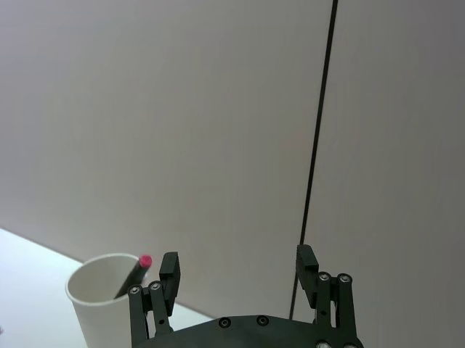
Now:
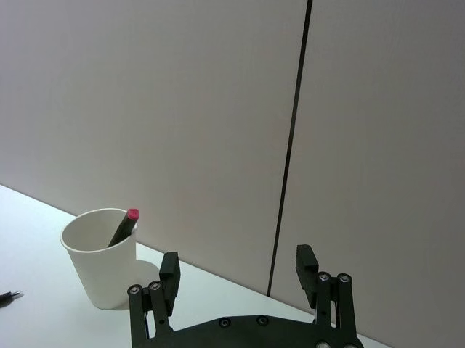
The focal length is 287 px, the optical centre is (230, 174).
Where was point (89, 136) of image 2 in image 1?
[100, 179]
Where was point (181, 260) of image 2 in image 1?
[191, 311]
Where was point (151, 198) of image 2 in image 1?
[161, 243]
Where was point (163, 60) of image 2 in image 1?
[180, 104]
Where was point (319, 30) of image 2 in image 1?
[340, 76]
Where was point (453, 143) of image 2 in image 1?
out of view
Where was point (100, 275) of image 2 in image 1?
[106, 331]
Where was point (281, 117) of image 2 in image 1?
[302, 160]
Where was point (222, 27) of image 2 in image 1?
[242, 74]
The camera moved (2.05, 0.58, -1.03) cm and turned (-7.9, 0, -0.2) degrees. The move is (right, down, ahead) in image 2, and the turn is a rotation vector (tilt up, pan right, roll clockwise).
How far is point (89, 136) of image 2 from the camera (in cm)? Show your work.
In image 1: (100, 179)
Lens distortion: small
Corrected for the turn = (100, 179) rotated by (7.9, 0, 0.2) degrees = (99, 139)
Disparity in x = 99 - 89 = 10 px
Pixels from centre = 99 - 230 = -131 px
Depth = (focal length · move right - pixels from centre · move ahead) / disparity = (287 · 2.05 - (-131) · (-1.03)) / 10 = (588.35 - 134.93) / 10 = 453.42 / 10 = 45.3 cm
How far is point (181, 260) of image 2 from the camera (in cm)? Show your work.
In image 1: (191, 311)
Lens distortion: small
Corrected for the turn = (191, 311) rotated by (7.9, 0, 0.2) degrees = (193, 265)
Disparity in x = 193 - 181 = 12 px
Pixels from centre = 193 - 230 = -37 px
Depth = (focal length · move right - pixels from centre · move ahead) / disparity = (287 · 2.05 - (-37) · (-1.03)) / 12 = (588.35 - 38.11) / 12 = 550.24 / 12 = 45.9 cm
